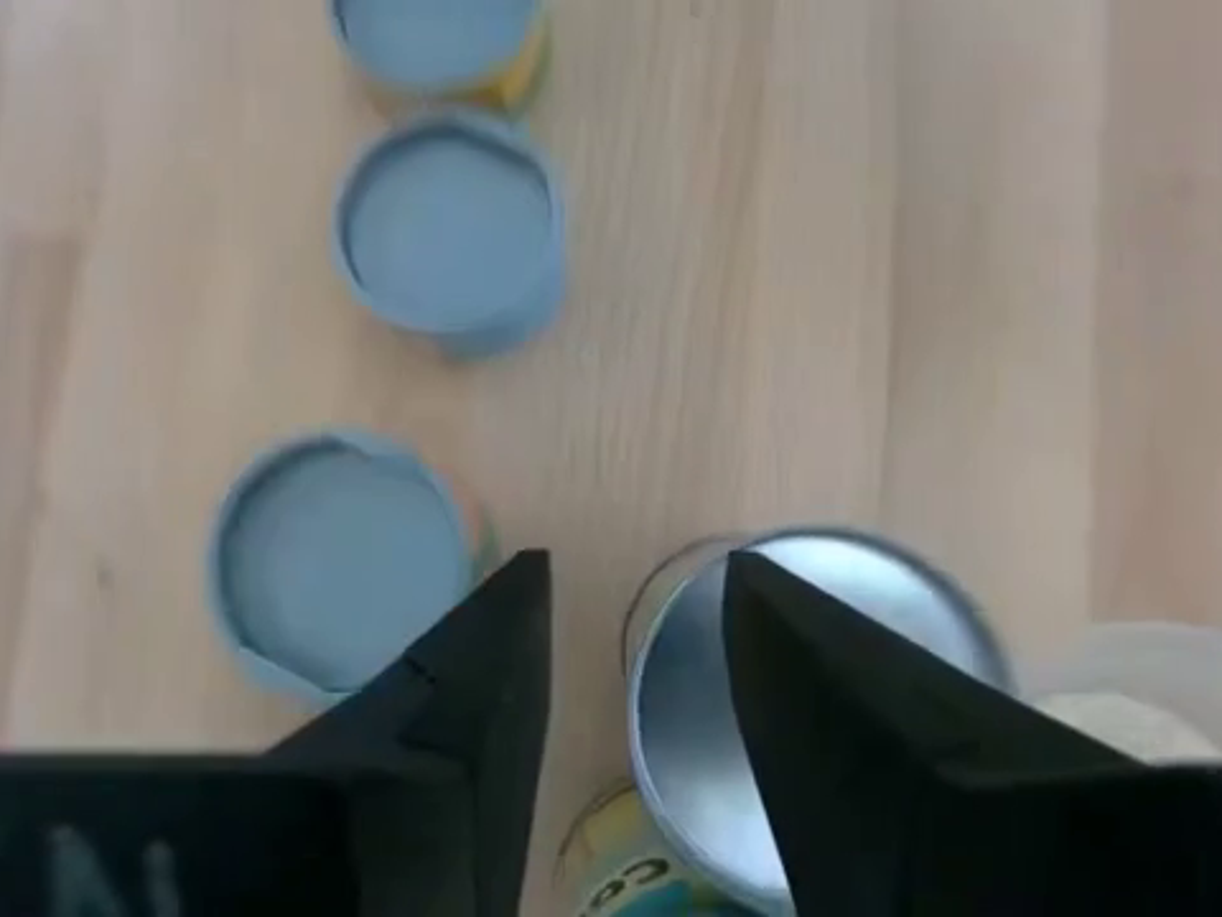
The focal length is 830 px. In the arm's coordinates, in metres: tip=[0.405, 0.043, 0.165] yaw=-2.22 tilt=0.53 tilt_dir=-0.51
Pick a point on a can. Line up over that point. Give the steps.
Can: pixel (439, 52)
Where the gripper would land: (650, 594)
Error right in the picture ≈ -0.058 m
Error up in the picture ≈ 0.153 m
Picture right, in the arm's axes = (cos(yaw), sin(yaw)) = (cos(-2.22), sin(-2.22)) = (-0.605, -0.797)
Picture up, in the arm's axes = (-sin(yaw), cos(yaw)) = (0.797, -0.605)
Move = error right · picture right + error up · picture up = -0.058 · (-0.605, -0.797) + 0.153 · (0.797, -0.605) = (0.157, -0.046) m
Goal = tip + move = (0.405, 0.043) + (0.157, -0.046) = (0.562, -0.003) m
Length of the move = √(0.157² + (-0.046)²) = 0.164 m
Lined up before moving (within 0.02 m)? 0.164 ≥ 0.02, so no
